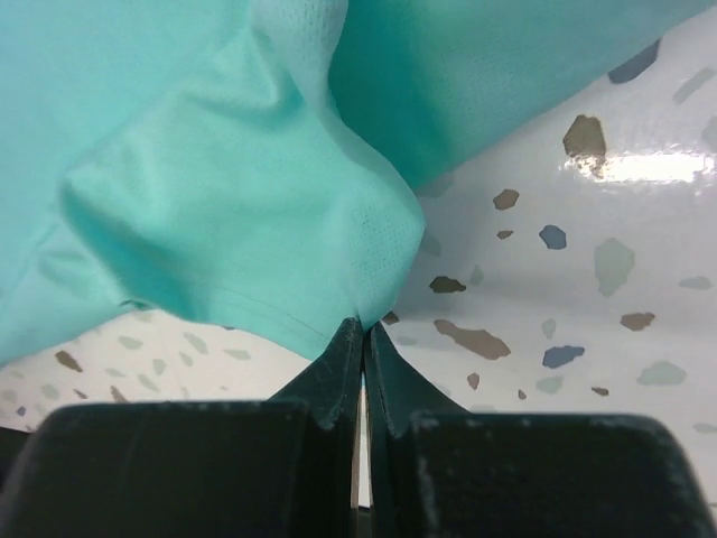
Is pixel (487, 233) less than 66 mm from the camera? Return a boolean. false
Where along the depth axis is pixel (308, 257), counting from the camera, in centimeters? 17.3 cm
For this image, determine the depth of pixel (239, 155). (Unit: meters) 0.157 m
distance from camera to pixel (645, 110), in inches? 4.9 in
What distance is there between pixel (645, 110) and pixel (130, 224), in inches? 7.6 in
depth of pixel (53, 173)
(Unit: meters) 0.198 m
